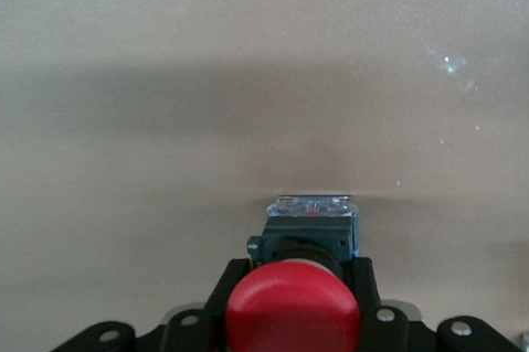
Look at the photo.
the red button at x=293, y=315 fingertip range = 5 centimetres
